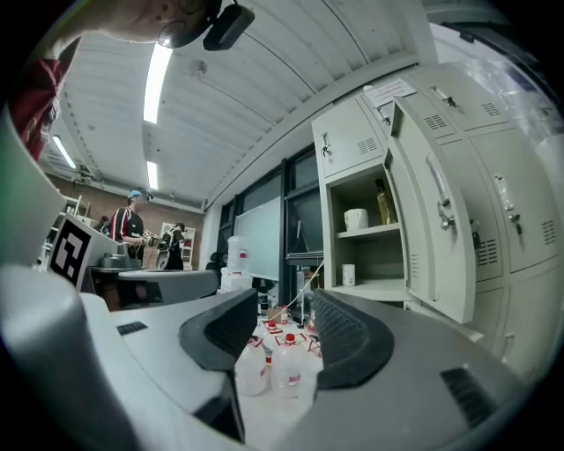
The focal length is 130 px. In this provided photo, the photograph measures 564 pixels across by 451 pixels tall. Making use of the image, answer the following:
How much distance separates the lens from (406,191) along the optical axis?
0.273 m

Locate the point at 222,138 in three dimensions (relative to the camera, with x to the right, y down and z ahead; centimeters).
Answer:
(-106.1, -144.9, 190.2)

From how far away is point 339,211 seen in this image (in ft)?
2.007

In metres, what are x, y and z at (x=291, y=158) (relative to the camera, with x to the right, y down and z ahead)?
(0.097, -1.056, 2.021)

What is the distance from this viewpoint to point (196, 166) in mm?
2492

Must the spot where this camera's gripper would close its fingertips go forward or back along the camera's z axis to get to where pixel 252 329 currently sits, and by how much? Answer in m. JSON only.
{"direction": "back", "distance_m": 0.020}

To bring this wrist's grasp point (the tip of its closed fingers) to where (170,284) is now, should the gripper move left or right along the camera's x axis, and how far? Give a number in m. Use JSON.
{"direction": "left", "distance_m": 0.097}

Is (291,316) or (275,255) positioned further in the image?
(275,255)

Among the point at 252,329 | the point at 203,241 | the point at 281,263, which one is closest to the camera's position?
the point at 252,329

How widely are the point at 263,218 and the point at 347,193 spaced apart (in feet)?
5.870

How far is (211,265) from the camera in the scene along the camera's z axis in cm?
184.5

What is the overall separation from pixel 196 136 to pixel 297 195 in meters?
2.009

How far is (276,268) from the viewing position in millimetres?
1792

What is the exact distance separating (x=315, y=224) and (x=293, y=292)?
0.886 metres

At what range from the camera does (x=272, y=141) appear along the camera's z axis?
181.7 cm

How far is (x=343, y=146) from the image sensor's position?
51.9 cm

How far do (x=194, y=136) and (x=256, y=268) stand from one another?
8.176ft

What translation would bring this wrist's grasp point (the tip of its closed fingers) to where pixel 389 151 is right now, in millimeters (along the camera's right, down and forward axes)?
(328, -278, 208)

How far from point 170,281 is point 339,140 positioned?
2.370 feet

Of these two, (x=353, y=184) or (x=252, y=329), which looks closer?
(x=252, y=329)

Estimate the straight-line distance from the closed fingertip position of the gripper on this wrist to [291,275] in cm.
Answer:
162.7

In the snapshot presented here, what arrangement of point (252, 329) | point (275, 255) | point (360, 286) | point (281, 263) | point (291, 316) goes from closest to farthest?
point (252, 329) < point (360, 286) < point (291, 316) < point (281, 263) < point (275, 255)

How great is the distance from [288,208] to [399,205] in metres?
1.482

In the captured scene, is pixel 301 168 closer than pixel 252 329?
No

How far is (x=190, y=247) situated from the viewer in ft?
12.138

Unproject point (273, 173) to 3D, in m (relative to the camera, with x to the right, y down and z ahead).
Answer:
(-0.212, -0.937, 2.335)

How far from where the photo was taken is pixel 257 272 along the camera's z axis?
6.820 feet
